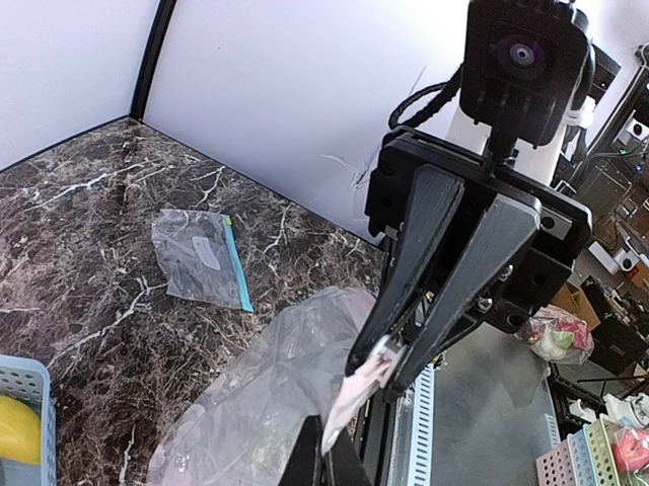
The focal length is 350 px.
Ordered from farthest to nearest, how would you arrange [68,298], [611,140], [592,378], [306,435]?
[592,378] → [611,140] → [68,298] → [306,435]

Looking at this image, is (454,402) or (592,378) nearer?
(454,402)

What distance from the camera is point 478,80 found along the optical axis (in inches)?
3.83

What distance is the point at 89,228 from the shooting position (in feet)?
1.484

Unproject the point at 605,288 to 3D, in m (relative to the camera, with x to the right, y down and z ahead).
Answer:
(3.031, 0.457, 2.739)

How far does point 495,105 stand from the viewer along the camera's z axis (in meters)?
0.100

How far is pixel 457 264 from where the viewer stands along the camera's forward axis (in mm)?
109

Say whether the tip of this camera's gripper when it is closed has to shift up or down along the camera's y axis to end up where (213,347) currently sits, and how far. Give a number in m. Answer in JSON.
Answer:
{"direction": "down", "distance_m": 0.077}

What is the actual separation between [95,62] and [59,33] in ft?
0.449

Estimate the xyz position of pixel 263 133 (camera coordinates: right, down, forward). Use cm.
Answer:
(-12.2, -25.7, 77.1)

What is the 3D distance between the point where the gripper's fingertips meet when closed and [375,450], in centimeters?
37.9

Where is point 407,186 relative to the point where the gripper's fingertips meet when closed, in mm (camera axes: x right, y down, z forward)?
(37, -79, 54)

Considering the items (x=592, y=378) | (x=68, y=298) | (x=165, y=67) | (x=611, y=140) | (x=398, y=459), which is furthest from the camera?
(x=592, y=378)

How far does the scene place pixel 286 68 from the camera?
683mm

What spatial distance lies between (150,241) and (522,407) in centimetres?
75.7

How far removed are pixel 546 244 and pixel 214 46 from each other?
31.23 inches

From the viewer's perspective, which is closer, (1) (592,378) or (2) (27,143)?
(2) (27,143)

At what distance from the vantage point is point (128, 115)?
2.548ft

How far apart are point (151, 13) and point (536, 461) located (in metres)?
1.230

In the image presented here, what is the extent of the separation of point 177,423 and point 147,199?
39.2cm

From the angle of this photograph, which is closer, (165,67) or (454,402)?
(454,402)

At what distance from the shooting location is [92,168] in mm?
548

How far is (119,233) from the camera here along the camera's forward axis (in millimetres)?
476

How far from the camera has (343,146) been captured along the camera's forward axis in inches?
29.34

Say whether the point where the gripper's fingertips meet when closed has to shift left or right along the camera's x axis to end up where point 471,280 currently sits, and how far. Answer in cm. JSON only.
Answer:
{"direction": "right", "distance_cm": 4.8}

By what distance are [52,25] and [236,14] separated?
15.50 inches

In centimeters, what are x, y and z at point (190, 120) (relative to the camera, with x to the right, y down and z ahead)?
(-31.4, -30.9, 79.5)
